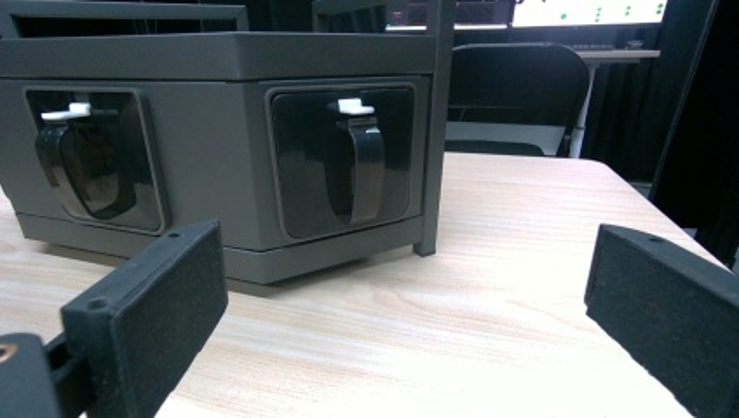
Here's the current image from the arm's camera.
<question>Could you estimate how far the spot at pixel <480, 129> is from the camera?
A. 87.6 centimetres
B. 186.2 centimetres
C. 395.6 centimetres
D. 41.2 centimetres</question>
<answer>B.</answer>
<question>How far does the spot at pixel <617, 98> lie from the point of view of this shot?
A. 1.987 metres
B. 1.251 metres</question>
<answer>A.</answer>
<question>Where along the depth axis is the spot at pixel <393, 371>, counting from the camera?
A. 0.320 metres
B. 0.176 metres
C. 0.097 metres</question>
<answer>B.</answer>
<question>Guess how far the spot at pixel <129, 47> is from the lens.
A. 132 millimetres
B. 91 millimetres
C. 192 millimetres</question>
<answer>C.</answer>
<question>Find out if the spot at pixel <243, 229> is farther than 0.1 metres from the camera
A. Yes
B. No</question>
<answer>A.</answer>
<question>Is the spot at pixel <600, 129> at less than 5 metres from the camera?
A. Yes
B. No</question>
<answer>A.</answer>
